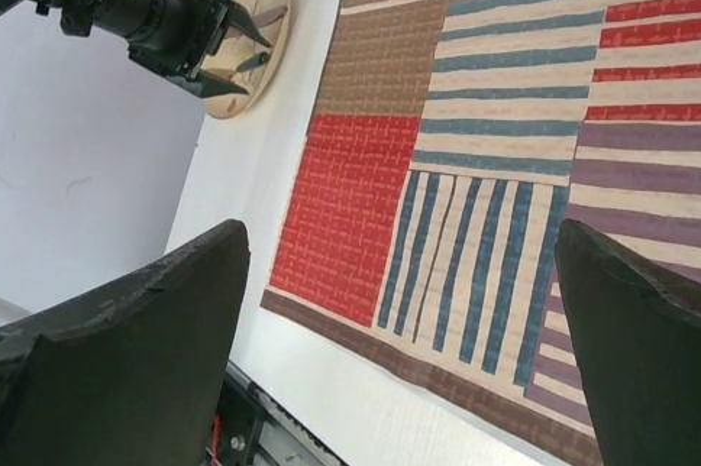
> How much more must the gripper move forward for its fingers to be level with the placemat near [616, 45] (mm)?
200 millimeters
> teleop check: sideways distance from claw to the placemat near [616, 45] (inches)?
5.3 inches to the right
